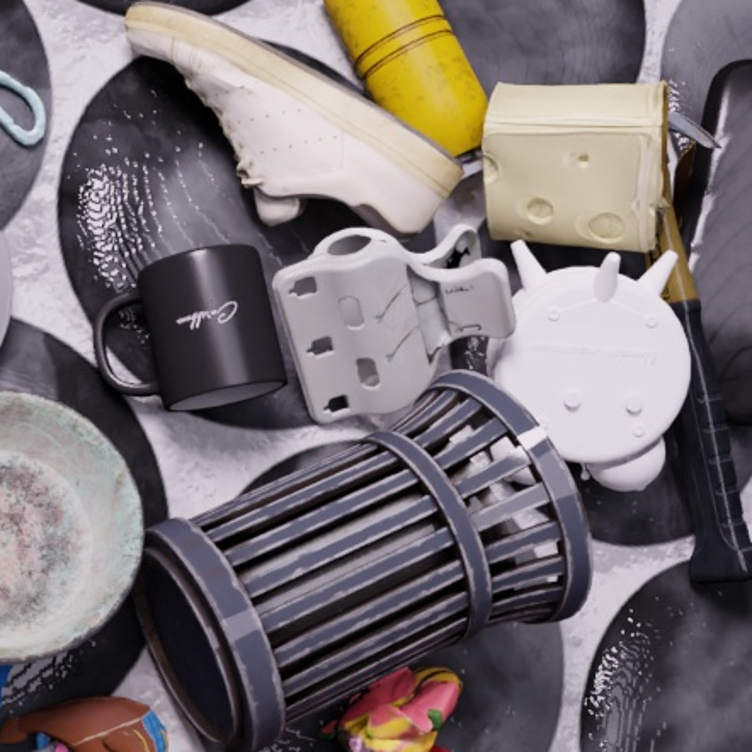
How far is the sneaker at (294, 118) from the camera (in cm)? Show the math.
Edges: (124, 21), (442, 204)
True size across the view ≈ 24.0 cm
Apparent size = √((442 - 124)² + (204 - 21)²) = 367 px
Focal length ≈ 1560 px
Depth = focal length · true size / apparent size = 1560 · 24.0 / 367 = 102.0 cm
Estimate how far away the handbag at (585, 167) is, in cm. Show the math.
Edges: (482, 173), (667, 172)
True size across the view ≈ 12.4 cm
Apparent size = √((667 - 482)² + (173 - 172)²) = 185 px
Depth = focal length · true size / apparent size = 1560 · 12.4 / 185 = 104.6 cm
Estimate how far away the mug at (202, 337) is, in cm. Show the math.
Edges: (92, 330), (278, 330)
True size across the view ≈ 11.5 cm
Apparent size = 278 - 92 = 186 px
Depth = focal length · true size / apparent size = 1560 · 11.5 / 186 = 96.5 cm
